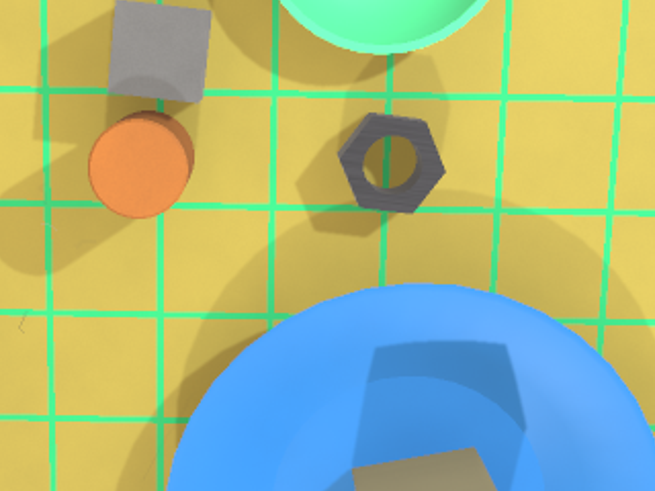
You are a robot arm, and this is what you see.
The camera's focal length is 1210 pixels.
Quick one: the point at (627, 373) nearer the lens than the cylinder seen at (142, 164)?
No
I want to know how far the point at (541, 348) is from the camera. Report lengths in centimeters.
The point at (541, 348) is at a depth of 43.2 cm.
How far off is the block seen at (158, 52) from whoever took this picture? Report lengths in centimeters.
The range from the camera to the block seen at (158, 52) is 39.4 cm.
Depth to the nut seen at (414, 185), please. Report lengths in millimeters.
The nut seen at (414, 185) lies at roughly 420 mm from the camera.
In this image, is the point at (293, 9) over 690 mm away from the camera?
No
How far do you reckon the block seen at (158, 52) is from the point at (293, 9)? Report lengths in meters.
Between the block seen at (158, 52) and the point at (293, 9), the distance is 0.048 m.
